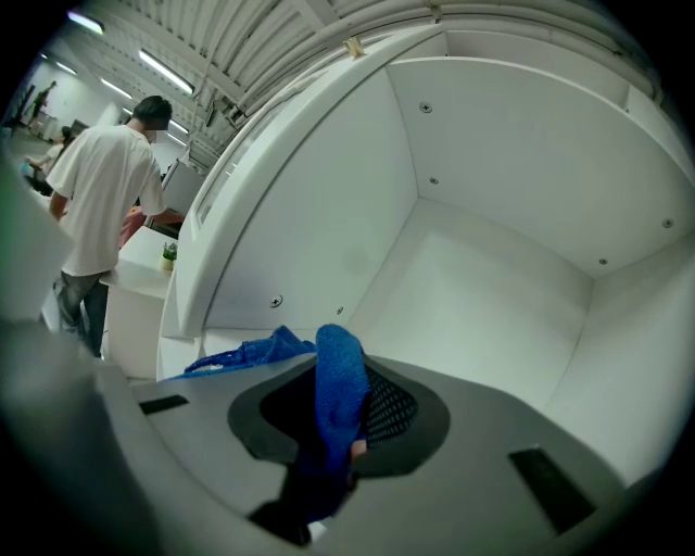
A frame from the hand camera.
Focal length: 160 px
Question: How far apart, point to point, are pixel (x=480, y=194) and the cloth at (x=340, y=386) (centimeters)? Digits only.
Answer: 30.5

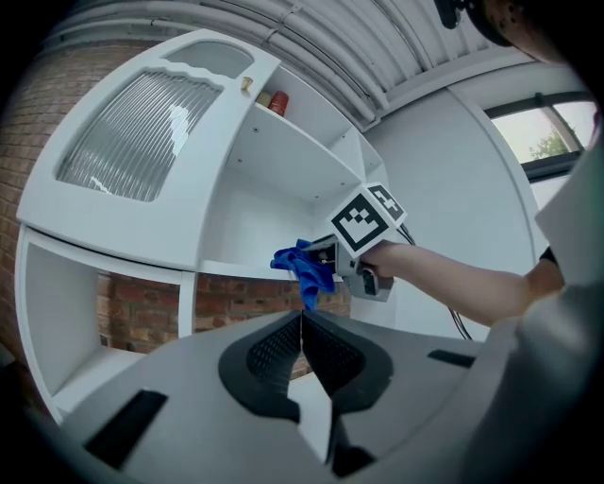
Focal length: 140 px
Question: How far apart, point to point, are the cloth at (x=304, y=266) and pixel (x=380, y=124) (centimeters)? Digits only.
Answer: 166.7

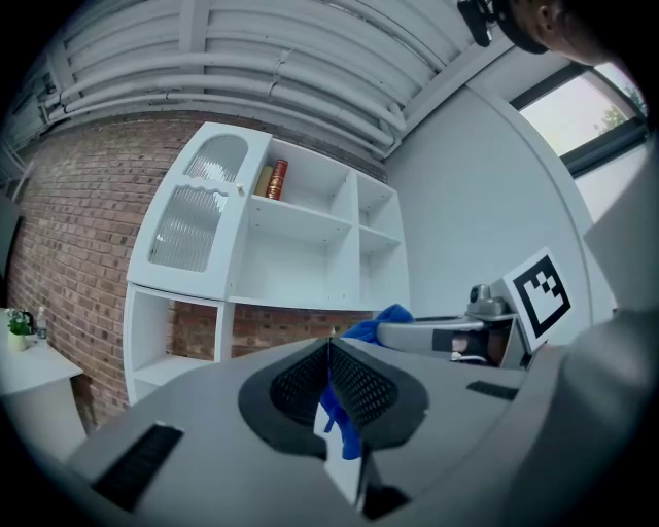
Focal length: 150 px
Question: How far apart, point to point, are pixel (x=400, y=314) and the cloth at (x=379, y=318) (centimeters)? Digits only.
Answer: 2.6

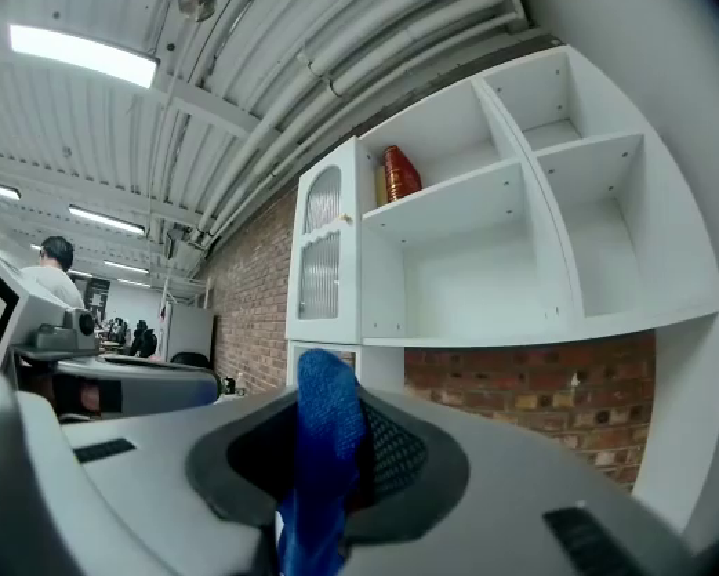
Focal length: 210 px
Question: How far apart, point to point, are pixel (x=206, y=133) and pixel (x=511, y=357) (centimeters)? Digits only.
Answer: 252.1

